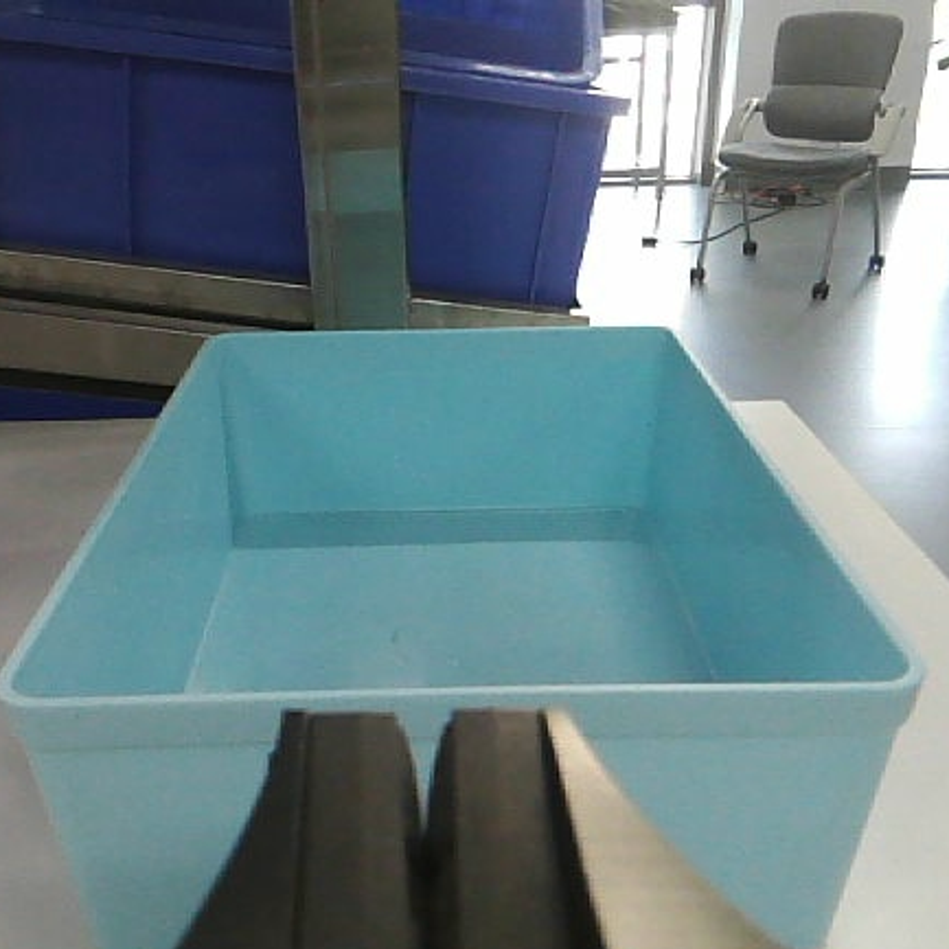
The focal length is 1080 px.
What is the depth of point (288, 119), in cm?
74.1
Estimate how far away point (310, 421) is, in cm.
57.4
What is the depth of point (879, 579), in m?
0.532
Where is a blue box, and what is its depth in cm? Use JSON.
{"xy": [417, 527], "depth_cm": 58.1}
